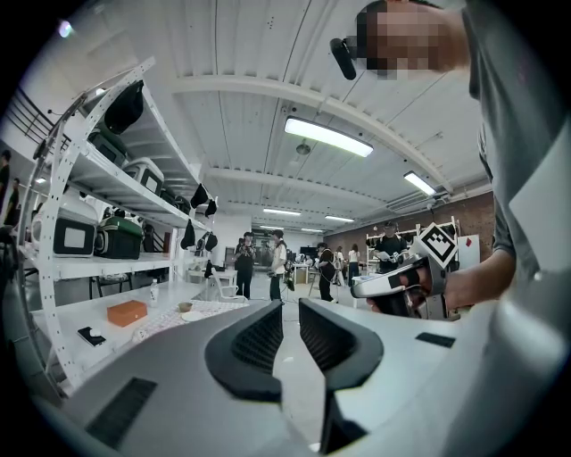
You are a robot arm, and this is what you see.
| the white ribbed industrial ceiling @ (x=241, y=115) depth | 1.44 m |
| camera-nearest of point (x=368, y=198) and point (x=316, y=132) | point (x=316, y=132) |
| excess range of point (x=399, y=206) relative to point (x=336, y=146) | 1.39 m |
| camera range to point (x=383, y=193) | 3.23 m |
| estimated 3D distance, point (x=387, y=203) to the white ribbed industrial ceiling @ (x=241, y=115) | 4.47 m |
